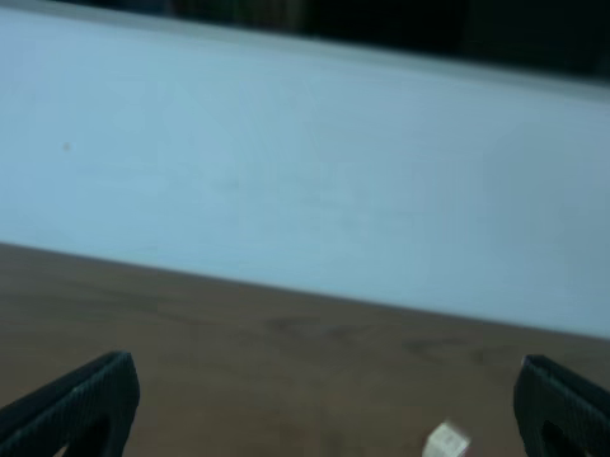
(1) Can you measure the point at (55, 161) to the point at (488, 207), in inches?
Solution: 26.6
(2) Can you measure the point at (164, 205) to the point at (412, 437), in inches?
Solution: 19.2
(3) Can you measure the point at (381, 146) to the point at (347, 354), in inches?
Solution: 11.8
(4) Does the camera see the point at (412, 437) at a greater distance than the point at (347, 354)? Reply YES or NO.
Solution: NO
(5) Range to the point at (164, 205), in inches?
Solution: 26.3
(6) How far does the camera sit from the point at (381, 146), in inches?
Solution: 23.7
